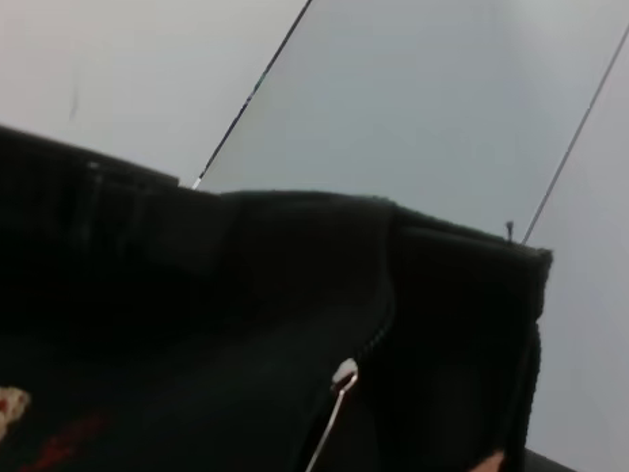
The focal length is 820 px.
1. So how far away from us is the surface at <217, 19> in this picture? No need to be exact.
Estimated at 90 cm.
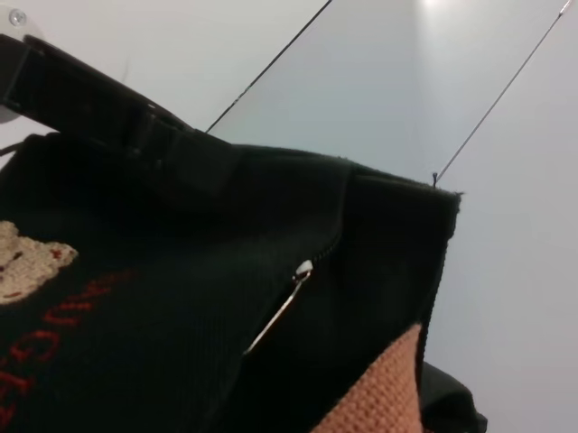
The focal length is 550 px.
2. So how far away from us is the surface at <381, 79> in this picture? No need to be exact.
Estimated at 83 cm.
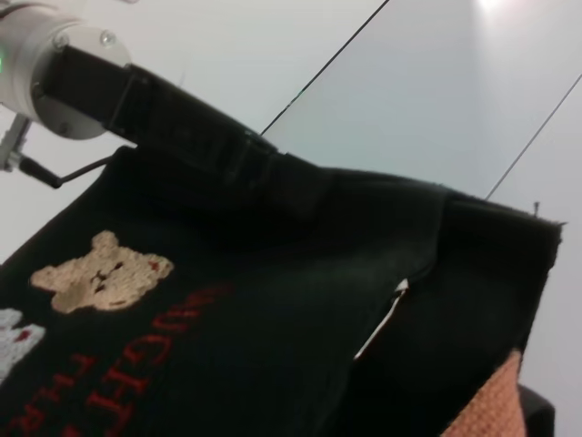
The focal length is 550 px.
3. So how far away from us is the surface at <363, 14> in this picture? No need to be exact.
Estimated at 95 cm.
